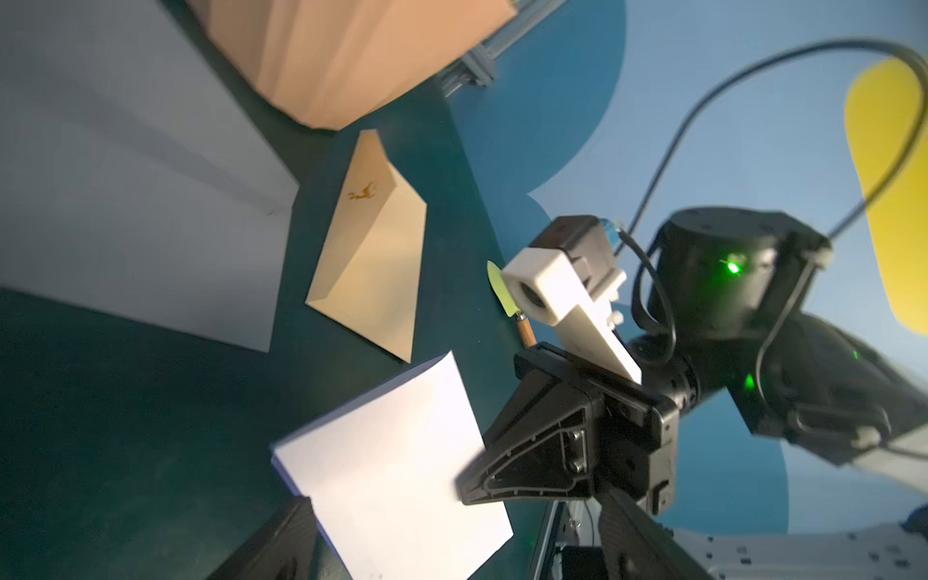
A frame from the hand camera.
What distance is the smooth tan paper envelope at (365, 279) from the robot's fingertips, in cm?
23.1 cm
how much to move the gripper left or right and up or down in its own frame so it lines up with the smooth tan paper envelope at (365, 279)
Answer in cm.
left: 8.5 cm and down: 2.2 cm
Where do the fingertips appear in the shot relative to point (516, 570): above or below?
above
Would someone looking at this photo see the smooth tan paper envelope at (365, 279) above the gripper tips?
yes
